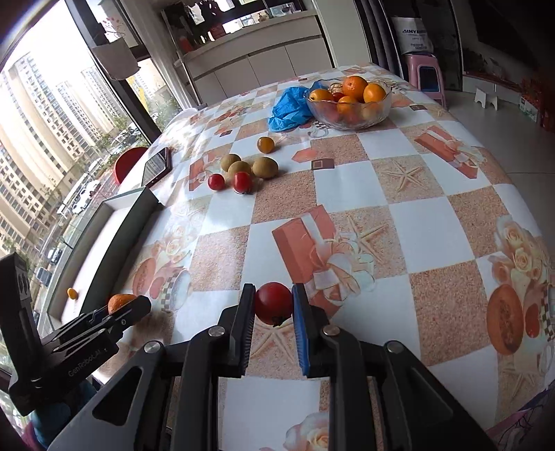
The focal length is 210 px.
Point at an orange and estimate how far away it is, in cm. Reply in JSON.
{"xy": [119, 301], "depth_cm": 16.1}
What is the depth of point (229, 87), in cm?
135.1
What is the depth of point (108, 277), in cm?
22.4
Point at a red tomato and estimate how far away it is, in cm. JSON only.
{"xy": [273, 303], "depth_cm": 11.1}
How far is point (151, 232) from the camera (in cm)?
26.6
